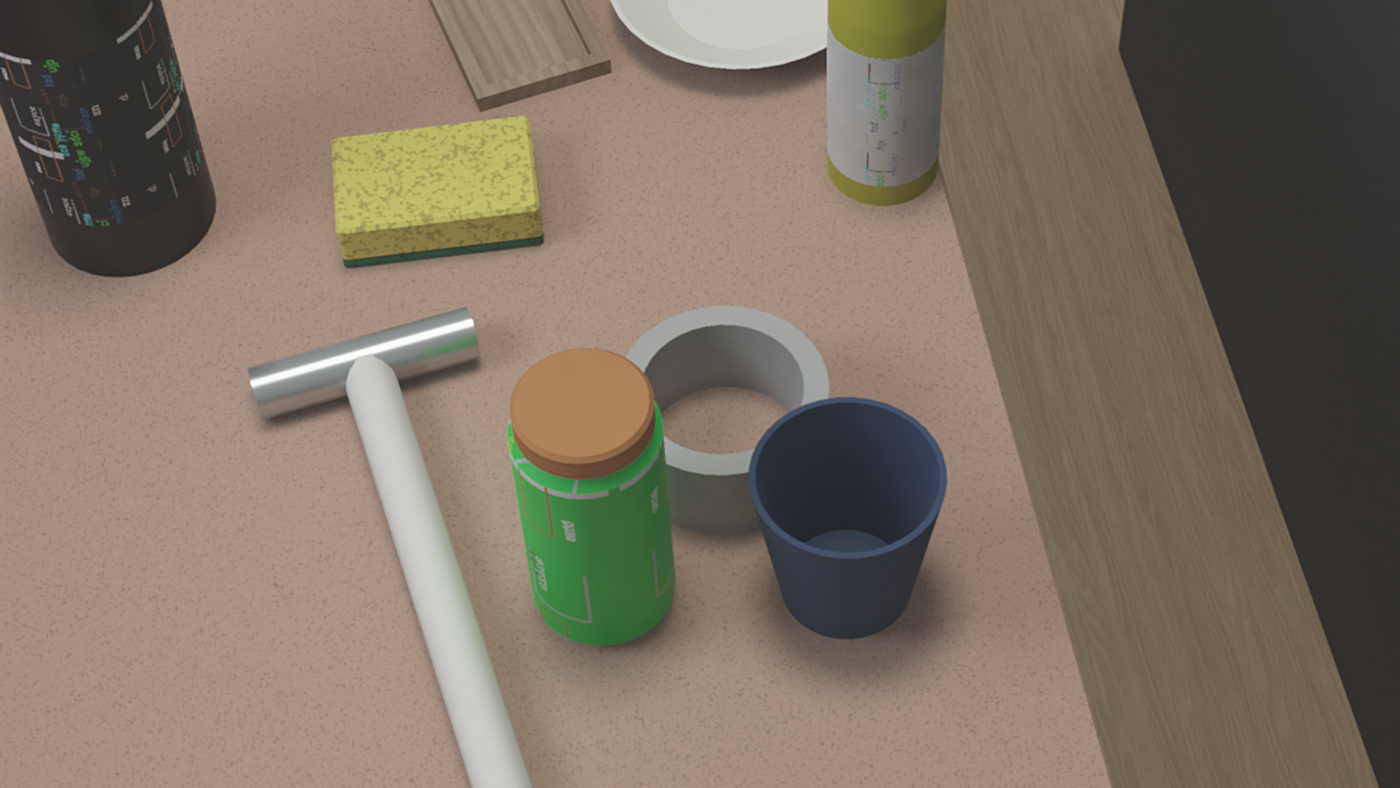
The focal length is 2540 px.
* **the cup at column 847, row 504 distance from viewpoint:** 116.7 centimetres
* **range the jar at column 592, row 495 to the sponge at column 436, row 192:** 28.7 centimetres
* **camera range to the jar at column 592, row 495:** 105.1 centimetres
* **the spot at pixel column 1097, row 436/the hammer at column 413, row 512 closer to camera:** The hammer at column 413, row 512
